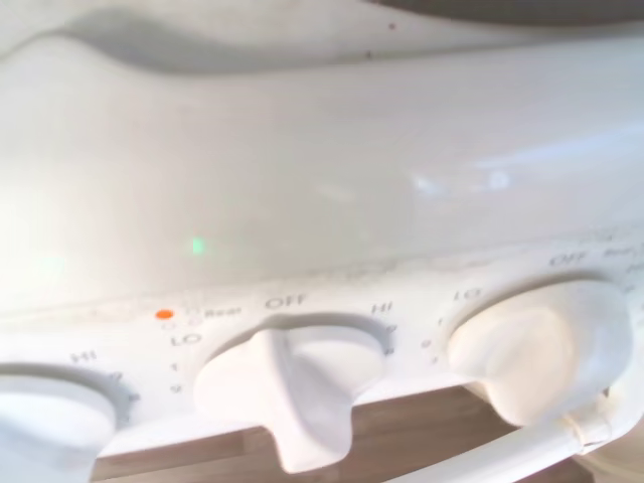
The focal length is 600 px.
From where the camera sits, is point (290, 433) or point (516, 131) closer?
point (516, 131)

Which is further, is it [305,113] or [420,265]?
[420,265]

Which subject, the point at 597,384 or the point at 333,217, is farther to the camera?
the point at 597,384

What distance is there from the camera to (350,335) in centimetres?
14.4

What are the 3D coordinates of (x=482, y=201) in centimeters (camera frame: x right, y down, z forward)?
(3.0, -0.9, 12.1)

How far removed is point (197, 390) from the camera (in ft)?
0.49

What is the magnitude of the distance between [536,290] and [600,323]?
0.068ft

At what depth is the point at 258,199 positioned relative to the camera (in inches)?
4.27

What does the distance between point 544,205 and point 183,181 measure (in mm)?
74

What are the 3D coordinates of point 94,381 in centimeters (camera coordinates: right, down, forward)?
(-5.6, 3.3, 14.5)

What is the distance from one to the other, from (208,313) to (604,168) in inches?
3.50

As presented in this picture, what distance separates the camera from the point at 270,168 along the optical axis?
0.11 m

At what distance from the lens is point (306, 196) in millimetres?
111

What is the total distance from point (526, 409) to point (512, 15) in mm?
105

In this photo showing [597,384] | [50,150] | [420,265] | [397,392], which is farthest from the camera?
[397,392]

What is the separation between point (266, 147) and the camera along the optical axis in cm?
10.6

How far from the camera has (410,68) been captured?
11.2 centimetres

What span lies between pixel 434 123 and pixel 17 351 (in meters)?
0.10

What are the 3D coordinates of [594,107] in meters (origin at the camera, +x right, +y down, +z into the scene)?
(0.051, -0.027, 0.119)

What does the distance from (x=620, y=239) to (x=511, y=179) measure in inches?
1.75

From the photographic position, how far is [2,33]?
0.368 feet

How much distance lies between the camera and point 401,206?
0.12 m

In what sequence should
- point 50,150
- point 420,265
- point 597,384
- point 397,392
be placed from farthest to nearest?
point 397,392 > point 597,384 > point 420,265 > point 50,150
